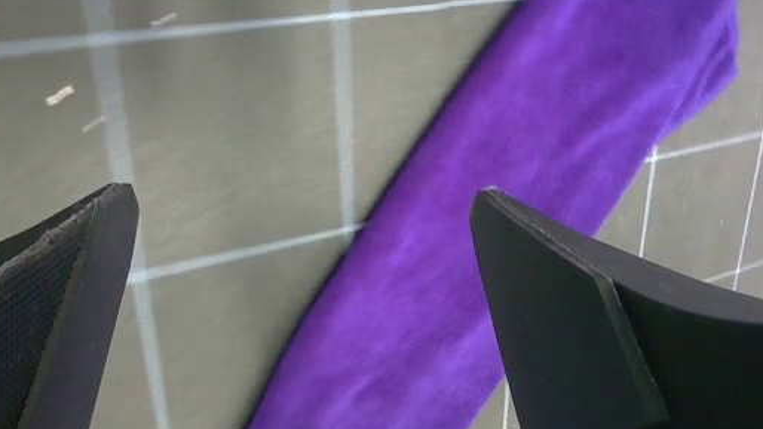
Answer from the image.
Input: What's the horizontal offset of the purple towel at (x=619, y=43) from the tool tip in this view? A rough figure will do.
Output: 0.17 m to the right
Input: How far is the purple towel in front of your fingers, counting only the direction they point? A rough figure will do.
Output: about 0.15 m
